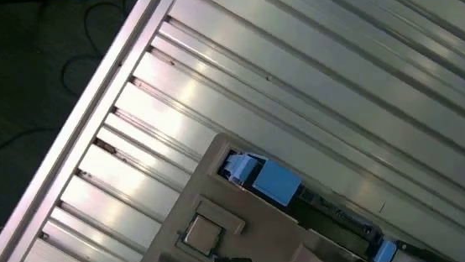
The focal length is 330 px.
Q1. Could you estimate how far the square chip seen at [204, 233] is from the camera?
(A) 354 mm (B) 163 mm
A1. (A) 354 mm

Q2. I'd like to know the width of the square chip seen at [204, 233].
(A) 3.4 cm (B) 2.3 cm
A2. (A) 3.4 cm

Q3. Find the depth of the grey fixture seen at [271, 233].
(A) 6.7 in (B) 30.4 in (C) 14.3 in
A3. (C) 14.3 in

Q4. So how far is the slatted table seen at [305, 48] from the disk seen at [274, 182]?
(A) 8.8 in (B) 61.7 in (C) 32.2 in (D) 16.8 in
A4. (A) 8.8 in

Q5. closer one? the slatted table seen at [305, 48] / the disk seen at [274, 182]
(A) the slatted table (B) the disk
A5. (B) the disk

